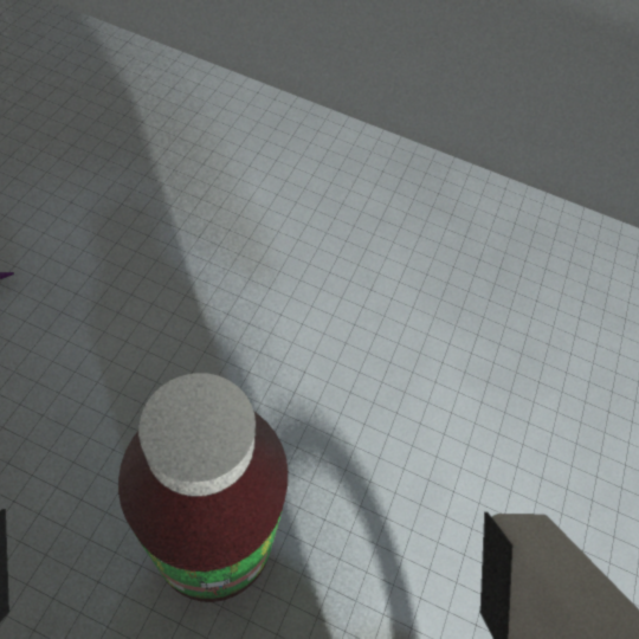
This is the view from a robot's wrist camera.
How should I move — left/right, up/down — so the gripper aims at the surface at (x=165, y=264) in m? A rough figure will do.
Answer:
About 0.07 m to the left and 0.06 m up.
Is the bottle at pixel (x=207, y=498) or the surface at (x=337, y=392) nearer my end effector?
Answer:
Go with the bottle at pixel (x=207, y=498).
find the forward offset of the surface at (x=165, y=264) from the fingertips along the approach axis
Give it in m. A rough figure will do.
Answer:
Looks like 0.24 m.
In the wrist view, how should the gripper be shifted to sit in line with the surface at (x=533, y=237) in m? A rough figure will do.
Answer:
Adjust 0.17 m to the right and 0.08 m up.
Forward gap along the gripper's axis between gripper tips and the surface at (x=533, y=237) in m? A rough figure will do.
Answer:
Around 0.28 m to go.
